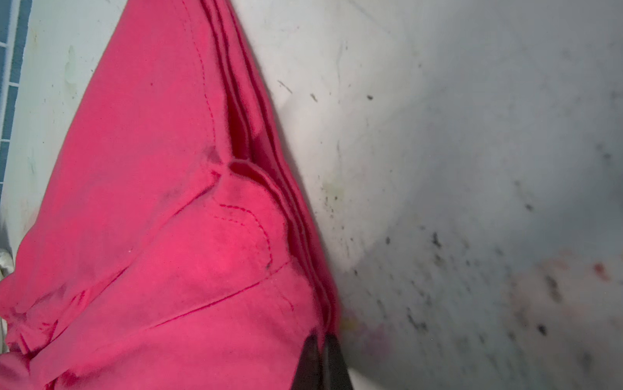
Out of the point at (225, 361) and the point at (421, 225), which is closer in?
the point at (421, 225)
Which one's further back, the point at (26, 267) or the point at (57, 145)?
the point at (26, 267)
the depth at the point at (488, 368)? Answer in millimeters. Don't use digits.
seventy millimetres
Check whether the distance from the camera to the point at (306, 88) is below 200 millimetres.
yep
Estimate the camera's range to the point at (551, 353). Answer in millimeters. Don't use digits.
sixty-two millimetres
